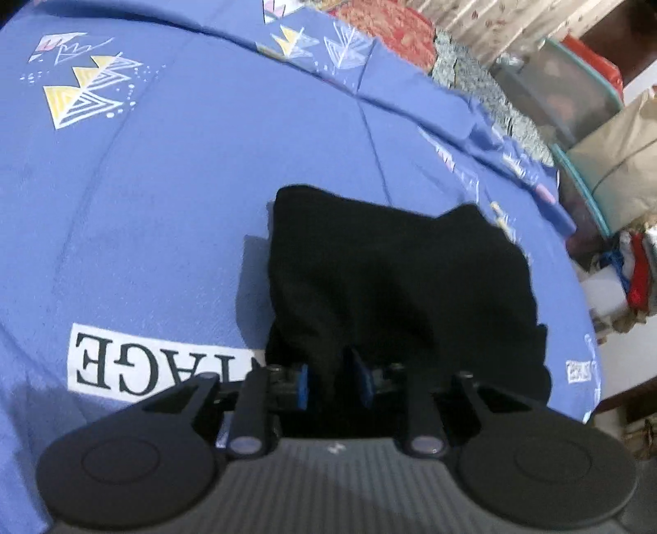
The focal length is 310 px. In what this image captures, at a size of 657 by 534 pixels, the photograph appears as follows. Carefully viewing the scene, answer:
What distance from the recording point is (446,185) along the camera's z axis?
1.176ft

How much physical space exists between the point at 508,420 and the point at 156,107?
0.292m

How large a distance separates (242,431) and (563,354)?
476 mm

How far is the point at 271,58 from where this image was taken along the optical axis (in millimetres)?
328

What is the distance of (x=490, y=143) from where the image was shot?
531mm

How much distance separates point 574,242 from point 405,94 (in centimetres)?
64.9

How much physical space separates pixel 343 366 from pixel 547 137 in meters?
1.098

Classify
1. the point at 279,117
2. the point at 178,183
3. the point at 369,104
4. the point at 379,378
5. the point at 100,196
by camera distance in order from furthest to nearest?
the point at 369,104 > the point at 279,117 > the point at 178,183 > the point at 100,196 > the point at 379,378

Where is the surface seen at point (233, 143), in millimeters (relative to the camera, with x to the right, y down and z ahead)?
(-83, -112, 218)

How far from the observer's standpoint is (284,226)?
0.179 metres

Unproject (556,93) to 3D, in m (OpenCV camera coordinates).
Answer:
(0.830, -0.716, 0.762)

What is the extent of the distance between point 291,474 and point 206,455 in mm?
19

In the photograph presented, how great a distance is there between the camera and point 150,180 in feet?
0.536

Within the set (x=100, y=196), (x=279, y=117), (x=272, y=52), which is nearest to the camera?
(x=100, y=196)

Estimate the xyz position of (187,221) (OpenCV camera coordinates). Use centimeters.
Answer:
(-9.1, -3.7, 16.8)

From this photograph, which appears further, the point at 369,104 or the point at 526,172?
the point at 526,172

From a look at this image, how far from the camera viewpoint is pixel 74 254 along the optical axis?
119 mm

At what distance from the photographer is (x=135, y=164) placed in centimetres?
16.1

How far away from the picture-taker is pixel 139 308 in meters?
0.132

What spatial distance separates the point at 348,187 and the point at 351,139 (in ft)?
0.284

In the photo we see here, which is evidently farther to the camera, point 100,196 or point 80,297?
point 100,196

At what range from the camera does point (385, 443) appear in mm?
60

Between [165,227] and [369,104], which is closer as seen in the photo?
[165,227]
